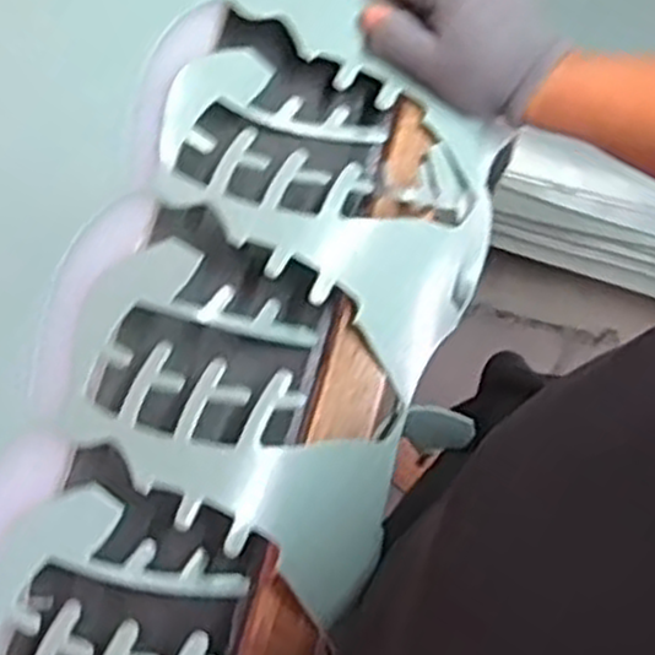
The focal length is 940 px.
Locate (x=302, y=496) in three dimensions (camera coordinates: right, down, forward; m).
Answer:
(-0.013, 0.082, 0.460)

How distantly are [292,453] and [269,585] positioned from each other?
66mm

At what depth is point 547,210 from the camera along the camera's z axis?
49.12 inches

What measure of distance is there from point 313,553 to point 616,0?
5.705 feet

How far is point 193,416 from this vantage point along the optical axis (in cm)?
45.9

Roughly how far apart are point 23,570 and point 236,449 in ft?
0.381

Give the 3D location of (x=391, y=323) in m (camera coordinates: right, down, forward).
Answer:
(0.034, -0.003, 0.495)

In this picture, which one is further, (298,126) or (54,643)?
(298,126)

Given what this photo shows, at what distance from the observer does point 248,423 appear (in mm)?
458

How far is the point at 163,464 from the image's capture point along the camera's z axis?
1.482ft

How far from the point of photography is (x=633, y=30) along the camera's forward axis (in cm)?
194.3

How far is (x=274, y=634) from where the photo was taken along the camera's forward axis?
45.7 centimetres

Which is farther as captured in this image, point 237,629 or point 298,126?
point 298,126

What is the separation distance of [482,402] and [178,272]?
190 millimetres

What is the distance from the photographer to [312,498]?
463 millimetres

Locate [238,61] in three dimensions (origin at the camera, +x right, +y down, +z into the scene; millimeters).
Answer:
(-51, -153, 531)

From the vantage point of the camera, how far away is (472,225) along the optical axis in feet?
1.751

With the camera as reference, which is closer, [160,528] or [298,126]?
[160,528]

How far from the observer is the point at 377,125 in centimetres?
54.0

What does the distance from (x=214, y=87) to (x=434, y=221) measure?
0.145 metres

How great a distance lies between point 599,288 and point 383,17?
3.186 ft
